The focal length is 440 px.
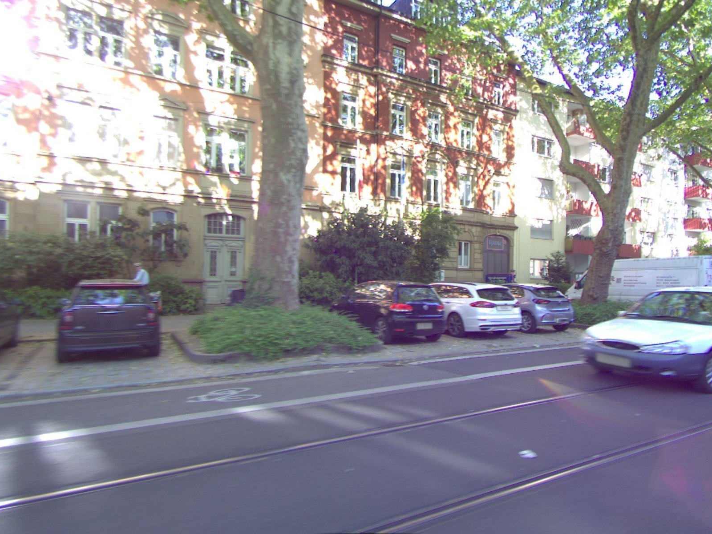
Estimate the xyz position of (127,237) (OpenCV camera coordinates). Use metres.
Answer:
(-9.02, -1.12, 17.63)

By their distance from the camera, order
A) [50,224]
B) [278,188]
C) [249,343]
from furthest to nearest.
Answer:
[50,224] > [278,188] > [249,343]

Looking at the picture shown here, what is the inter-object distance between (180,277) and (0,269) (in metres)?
6.00

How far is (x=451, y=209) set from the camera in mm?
26154

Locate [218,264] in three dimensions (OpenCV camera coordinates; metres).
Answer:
(-6.09, -0.08, 19.65)

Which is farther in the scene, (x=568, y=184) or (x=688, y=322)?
(x=568, y=184)

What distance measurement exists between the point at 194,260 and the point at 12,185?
672 cm

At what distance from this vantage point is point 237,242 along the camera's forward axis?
65.6 ft

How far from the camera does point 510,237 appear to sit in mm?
28958

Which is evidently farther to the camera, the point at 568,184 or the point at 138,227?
the point at 568,184

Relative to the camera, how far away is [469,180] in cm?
2706

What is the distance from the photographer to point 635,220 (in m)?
36.1

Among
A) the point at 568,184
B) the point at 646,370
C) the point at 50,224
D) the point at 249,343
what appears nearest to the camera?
the point at 646,370

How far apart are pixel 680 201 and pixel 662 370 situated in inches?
1685

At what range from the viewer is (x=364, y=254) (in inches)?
768

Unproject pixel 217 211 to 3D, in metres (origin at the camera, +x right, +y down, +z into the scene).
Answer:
(-6.12, -2.36, 19.59)

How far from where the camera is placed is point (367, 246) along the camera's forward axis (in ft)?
64.2

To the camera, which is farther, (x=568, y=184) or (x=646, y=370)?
(x=568, y=184)

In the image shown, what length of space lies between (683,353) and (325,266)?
58.2 ft

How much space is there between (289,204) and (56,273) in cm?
979

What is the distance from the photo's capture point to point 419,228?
2086cm

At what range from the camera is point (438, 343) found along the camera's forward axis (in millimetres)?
10312

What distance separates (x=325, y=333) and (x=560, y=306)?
7802 mm
